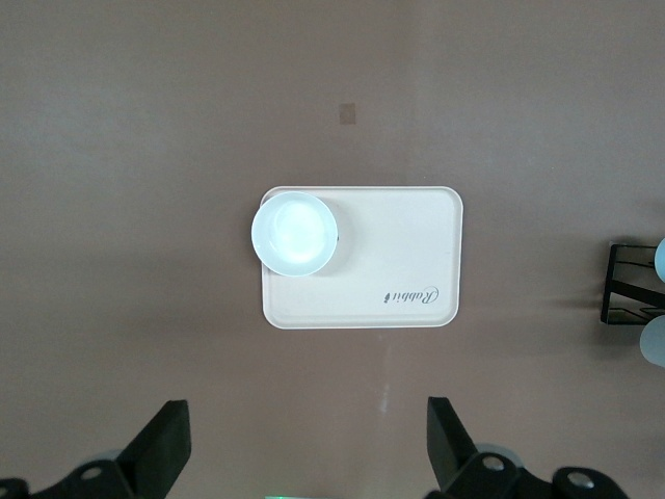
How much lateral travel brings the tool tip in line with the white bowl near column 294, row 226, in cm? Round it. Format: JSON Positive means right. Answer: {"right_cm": -5}
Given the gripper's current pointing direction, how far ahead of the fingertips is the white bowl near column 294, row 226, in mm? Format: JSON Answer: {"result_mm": 437}
